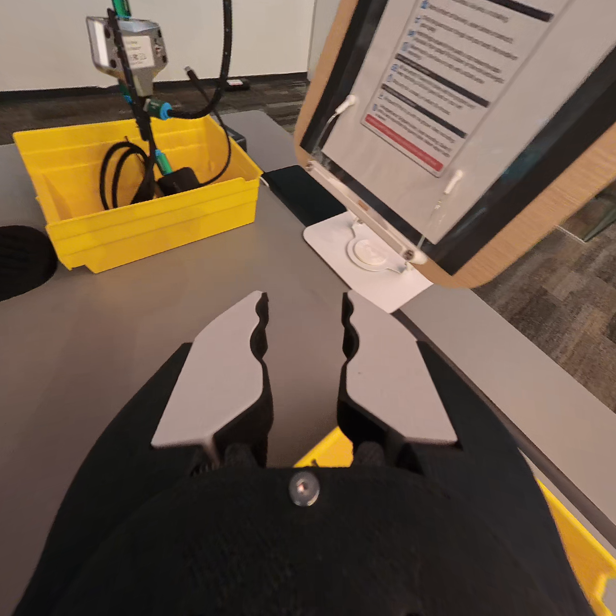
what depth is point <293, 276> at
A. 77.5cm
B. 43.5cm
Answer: B.
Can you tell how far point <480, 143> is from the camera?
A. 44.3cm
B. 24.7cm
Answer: B.
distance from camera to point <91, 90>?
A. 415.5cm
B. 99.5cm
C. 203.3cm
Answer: C.
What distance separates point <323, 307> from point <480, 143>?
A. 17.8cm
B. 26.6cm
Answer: B.
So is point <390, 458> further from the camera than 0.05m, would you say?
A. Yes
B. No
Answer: A.
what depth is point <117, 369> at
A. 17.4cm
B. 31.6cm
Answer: B.
